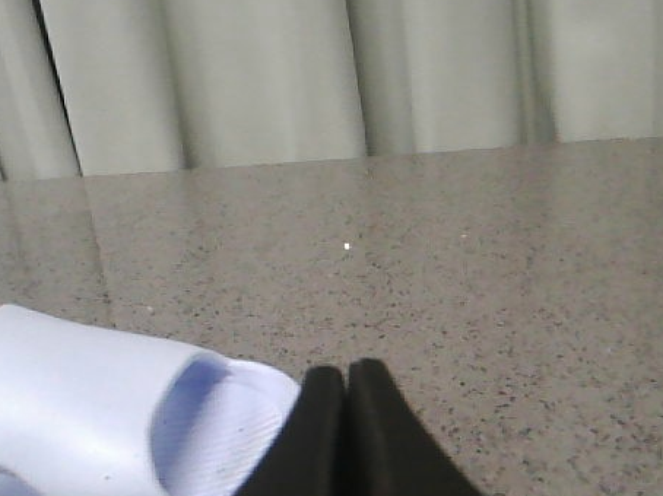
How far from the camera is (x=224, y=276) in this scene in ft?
1.389

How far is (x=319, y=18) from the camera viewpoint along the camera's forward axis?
591mm

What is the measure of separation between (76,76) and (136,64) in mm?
54

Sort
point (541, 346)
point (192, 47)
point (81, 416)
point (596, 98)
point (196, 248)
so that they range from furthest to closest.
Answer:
point (192, 47) → point (596, 98) → point (196, 248) → point (541, 346) → point (81, 416)

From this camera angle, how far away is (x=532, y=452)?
0.254m

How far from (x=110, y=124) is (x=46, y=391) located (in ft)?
1.480

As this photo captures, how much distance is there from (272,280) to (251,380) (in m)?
0.139

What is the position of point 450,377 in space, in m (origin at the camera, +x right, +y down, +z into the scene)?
(0.050, 0.054, 0.303)

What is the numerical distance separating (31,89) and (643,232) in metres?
0.514

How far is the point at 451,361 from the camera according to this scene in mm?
315

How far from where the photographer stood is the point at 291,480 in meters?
0.081

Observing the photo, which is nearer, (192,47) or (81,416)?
(81,416)

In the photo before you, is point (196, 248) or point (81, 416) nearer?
point (81, 416)

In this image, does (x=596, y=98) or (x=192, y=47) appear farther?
(x=192, y=47)

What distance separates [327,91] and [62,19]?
9.14 inches

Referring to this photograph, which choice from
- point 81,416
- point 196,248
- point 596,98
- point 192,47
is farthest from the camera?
point 192,47

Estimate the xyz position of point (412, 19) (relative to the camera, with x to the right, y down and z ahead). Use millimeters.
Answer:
(68, -191, 592)

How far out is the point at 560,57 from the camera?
59.9 cm

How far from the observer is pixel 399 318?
0.355 m

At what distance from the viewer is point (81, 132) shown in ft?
2.125

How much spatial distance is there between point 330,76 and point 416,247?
0.767ft

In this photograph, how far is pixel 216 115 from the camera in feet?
2.160

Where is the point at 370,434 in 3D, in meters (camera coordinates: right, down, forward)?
(0.005, 0.023, 0.091)
